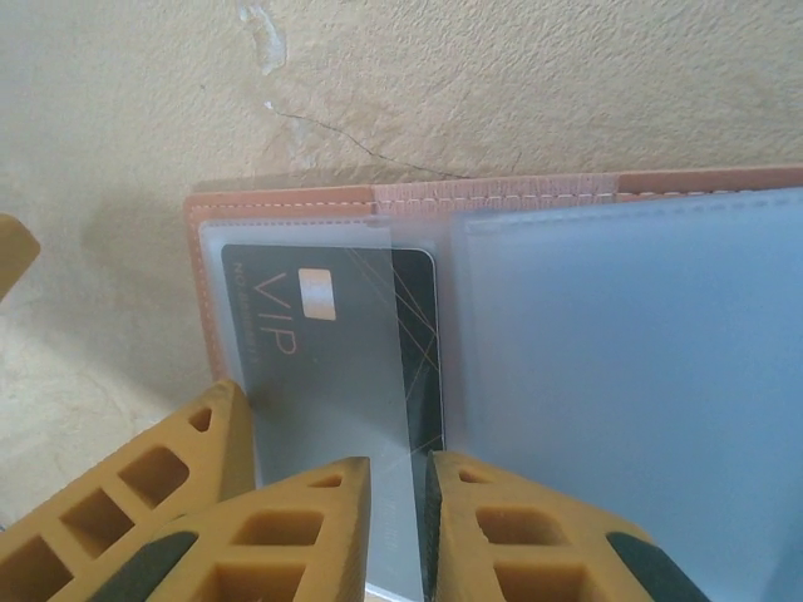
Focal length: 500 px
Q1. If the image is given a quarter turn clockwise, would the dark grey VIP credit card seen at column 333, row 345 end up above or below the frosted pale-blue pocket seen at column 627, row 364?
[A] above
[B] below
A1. [A]

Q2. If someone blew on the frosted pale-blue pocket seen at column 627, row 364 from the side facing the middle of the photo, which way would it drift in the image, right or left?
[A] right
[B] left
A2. [A]

